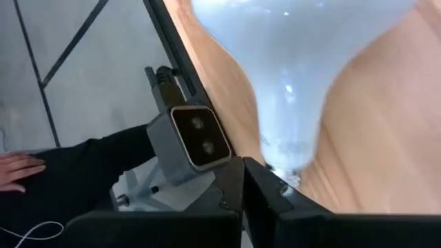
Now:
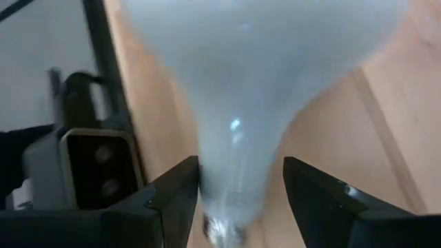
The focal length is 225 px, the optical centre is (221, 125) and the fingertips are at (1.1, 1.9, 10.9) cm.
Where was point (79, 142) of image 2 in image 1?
[181, 115]
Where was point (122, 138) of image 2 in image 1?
[208, 109]
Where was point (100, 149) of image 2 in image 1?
[195, 118]
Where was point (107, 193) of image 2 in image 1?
[207, 151]
